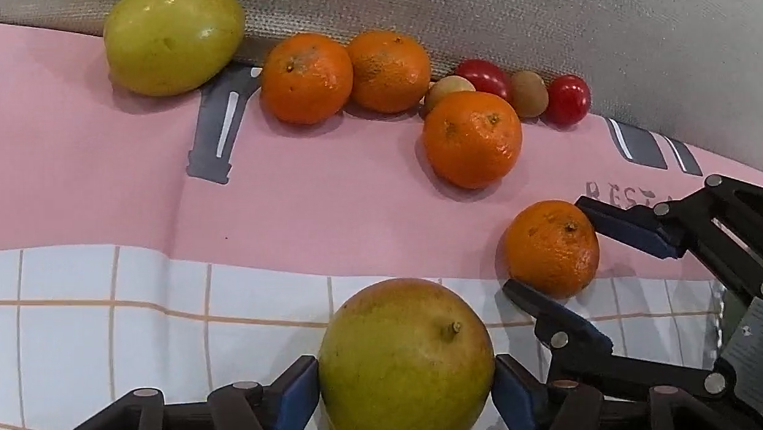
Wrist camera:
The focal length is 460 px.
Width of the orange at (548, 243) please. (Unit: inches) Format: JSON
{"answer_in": 1.6}

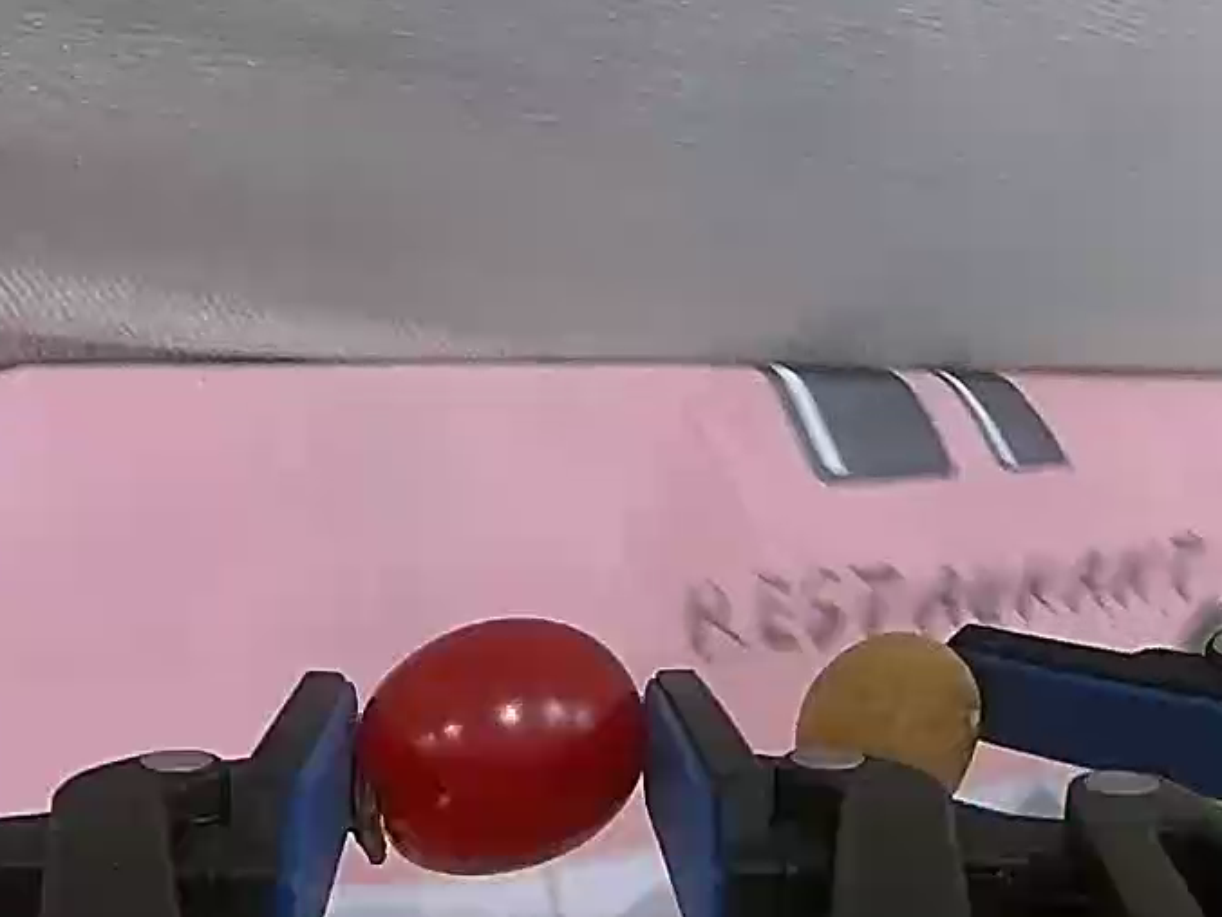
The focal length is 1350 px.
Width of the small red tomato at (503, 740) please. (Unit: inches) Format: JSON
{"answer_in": 1.1}

